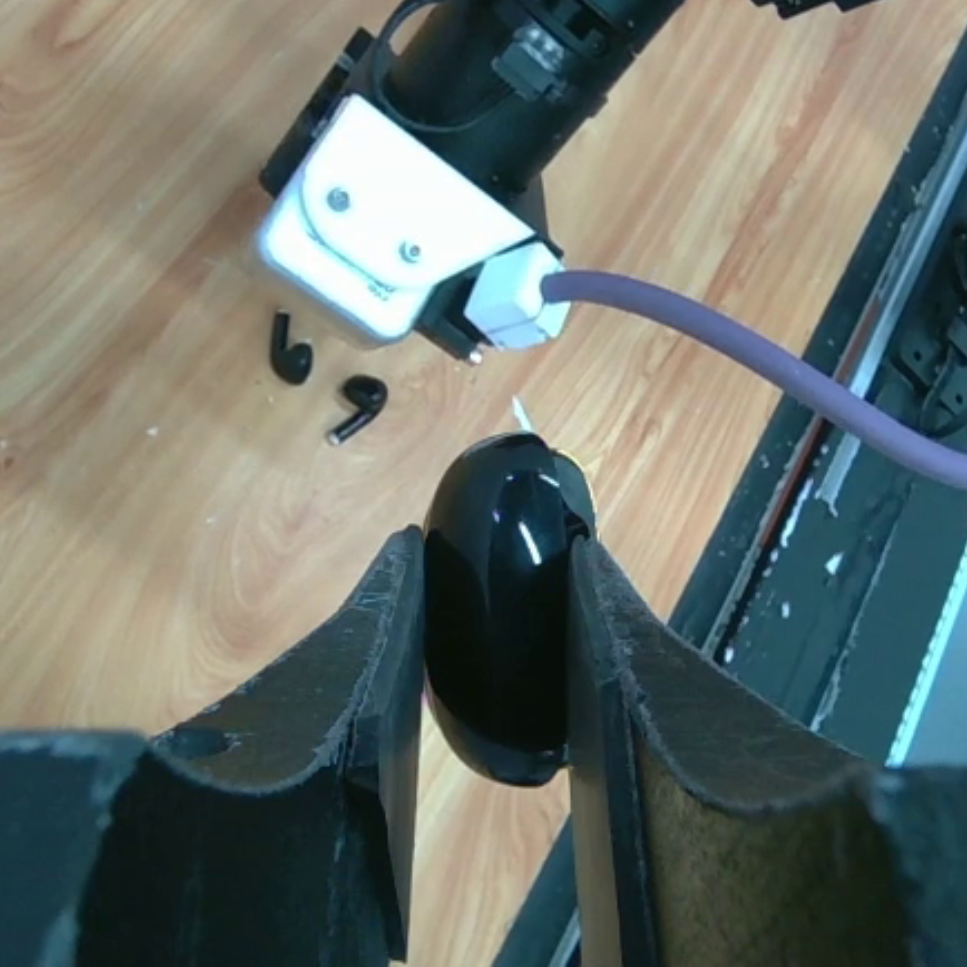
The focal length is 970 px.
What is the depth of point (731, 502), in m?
0.49
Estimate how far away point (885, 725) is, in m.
0.51
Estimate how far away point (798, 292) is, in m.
0.54
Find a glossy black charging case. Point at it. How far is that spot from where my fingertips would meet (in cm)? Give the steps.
Where the fingertips would meet: pixel (500, 554), depth ≈ 14.9 cm
Glossy black charging case: pixel (506, 667), depth ≈ 13.6 cm
Forward = object depth - fingertip depth = 13.6 - 14.9 = -1.3 cm
Right of the fingertips ≈ 0.1 cm
Down from the fingertips ≈ 1.5 cm
Straight-line distance = sqrt(forward^2 + right^2 + down^2) = sqrt((-1.3)^2 + 0.1^2 + 1.5^2) = 2.0 cm
